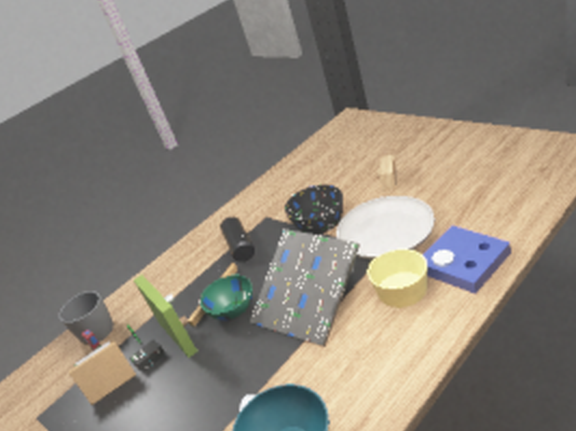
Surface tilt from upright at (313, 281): 61 degrees
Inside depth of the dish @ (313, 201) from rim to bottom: 5.1 centimeters
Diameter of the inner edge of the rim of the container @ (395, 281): 10.5 centimeters
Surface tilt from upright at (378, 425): 90 degrees
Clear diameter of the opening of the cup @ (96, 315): 8.5 centimeters
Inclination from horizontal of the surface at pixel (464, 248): 2 degrees
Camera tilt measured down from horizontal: 33 degrees
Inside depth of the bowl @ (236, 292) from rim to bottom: 4.7 centimeters
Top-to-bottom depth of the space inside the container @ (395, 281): 5.3 centimeters
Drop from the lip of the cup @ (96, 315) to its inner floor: 7.7 centimeters
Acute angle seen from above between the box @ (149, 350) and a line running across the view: 44 degrees
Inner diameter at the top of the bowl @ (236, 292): 10.8 centimeters
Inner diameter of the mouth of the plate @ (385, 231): 20.4 centimeters
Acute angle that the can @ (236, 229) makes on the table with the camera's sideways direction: 71 degrees
